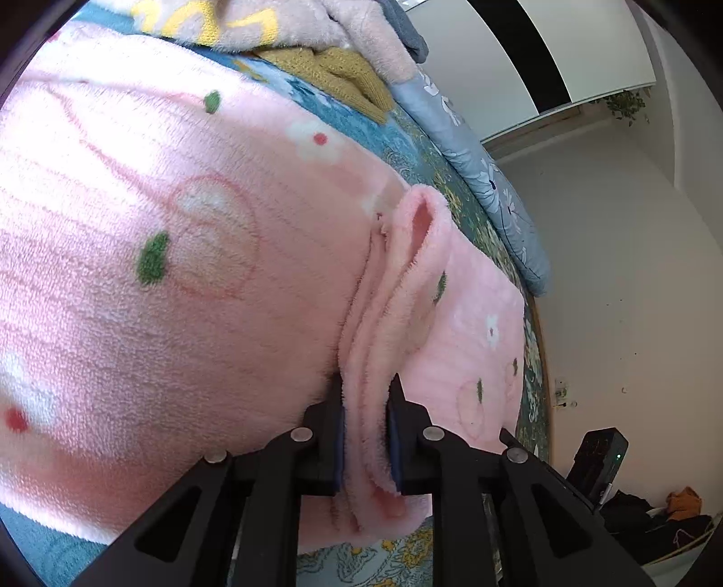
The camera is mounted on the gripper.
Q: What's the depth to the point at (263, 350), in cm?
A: Depth: 8.9 cm.
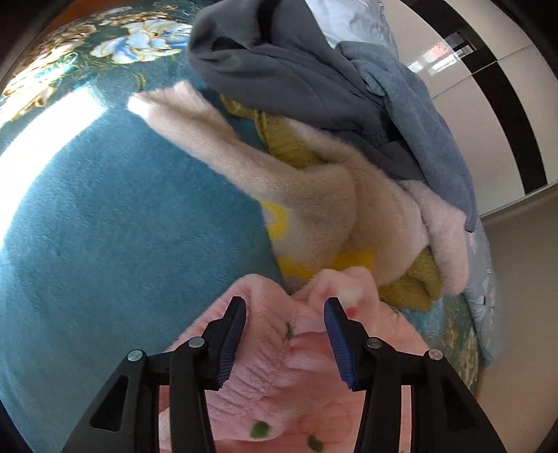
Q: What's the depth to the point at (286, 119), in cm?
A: Depth: 18.3 cm.
